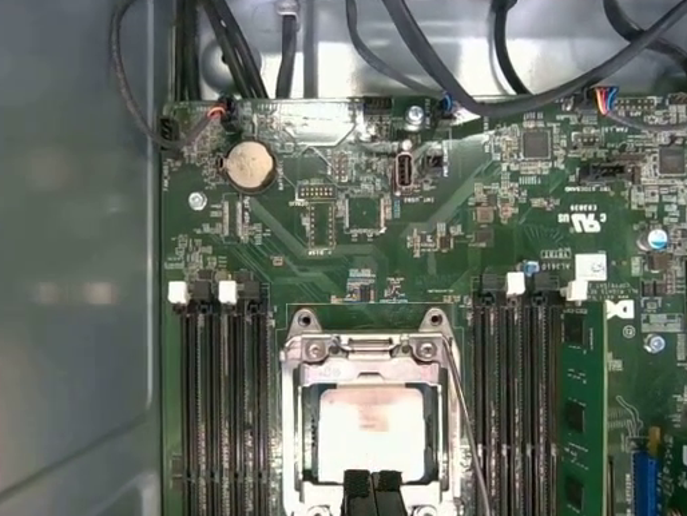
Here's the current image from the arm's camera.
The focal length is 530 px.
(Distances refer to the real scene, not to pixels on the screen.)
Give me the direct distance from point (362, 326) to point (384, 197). roughly 5.6 cm
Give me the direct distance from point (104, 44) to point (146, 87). roughly 3.5 cm
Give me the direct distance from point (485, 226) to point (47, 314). roughly 16.7 cm
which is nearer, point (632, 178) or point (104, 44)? point (104, 44)
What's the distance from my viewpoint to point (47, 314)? roughly 15.0 cm
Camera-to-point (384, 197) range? roughly 23.0 cm
